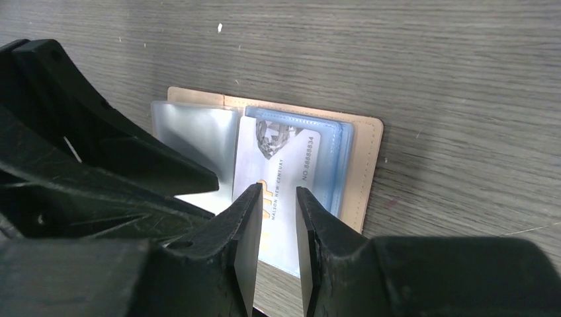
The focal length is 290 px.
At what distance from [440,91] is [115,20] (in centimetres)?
25.8

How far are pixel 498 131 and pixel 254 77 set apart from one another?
0.130m

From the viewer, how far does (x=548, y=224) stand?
0.381 ft

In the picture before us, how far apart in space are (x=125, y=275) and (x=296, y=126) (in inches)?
5.23

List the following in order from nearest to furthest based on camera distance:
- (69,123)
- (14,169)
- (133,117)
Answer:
(14,169) < (69,123) < (133,117)

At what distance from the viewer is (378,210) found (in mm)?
151

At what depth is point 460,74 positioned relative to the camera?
12.4cm

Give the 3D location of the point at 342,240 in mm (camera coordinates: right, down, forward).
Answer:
(16, 22, 76)

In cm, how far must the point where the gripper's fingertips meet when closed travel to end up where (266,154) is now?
2.9

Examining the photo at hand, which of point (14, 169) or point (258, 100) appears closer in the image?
point (14, 169)

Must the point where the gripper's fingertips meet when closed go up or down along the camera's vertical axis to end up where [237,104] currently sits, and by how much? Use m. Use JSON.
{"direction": "up", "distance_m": 0.053}

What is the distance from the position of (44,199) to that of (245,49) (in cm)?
13.3

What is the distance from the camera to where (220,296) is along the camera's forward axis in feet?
0.202

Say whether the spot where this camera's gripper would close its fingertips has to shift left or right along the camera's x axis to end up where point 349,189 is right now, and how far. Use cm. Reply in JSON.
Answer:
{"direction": "right", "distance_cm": 3.9}

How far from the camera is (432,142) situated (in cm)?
13.3

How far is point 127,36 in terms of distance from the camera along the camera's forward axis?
0.775ft

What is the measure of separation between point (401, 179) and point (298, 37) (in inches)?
3.73

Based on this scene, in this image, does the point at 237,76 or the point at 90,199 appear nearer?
the point at 90,199

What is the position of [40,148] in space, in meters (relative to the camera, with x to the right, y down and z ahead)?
(-0.101, -0.005, 0.118)

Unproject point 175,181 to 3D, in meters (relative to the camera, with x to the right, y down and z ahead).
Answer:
(-0.069, 0.014, 0.185)

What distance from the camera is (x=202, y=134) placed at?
193 mm

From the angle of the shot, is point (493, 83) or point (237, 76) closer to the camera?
point (493, 83)

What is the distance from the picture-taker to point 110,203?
0.453 feet

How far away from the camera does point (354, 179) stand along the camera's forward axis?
15.3cm

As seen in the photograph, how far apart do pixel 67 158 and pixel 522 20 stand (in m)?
0.197

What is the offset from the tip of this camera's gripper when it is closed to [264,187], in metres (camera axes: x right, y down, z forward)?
(-0.007, 0.000, 0.025)

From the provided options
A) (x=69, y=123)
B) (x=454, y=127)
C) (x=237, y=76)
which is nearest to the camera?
(x=454, y=127)
